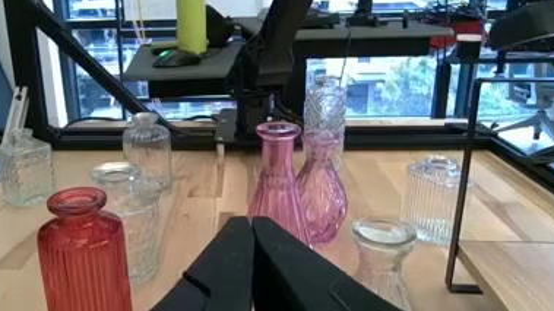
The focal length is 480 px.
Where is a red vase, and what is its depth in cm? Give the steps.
Location: (79, 240)
Endpoints: (42, 267), (124, 258)
Span in the image = √((124 − 42)² + (267 − 258)²) = 82 px
Actual span ≈ 4.8 cm
Distance from the camera = focal length × actual span ÷ span in the image = 480 × 4.8 ÷ 82 = 28.1 cm
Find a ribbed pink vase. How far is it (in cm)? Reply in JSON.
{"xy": [275, 203], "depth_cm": 38.4}
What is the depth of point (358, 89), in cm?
286.6
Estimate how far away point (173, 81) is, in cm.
105.0
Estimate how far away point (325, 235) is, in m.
0.480
